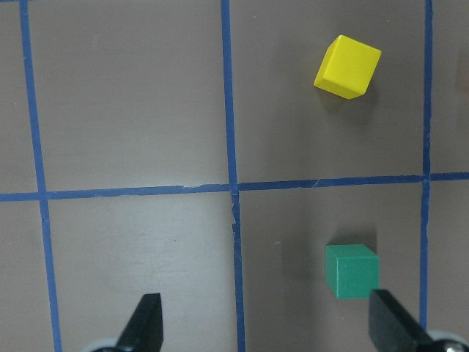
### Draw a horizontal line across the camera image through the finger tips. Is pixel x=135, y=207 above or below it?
Pixel x=135, y=207 appears above the finger tips in the camera image.

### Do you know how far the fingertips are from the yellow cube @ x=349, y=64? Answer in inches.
11.3 inches, roughly.

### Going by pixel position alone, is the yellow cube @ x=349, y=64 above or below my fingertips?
In the picture, the yellow cube @ x=349, y=64 is above the fingertips.

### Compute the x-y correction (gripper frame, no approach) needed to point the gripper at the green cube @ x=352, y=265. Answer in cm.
It's 12.0 centimeters right and 6.7 centimeters down in the gripper's frame.

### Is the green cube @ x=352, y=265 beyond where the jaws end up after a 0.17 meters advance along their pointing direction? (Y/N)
Y.

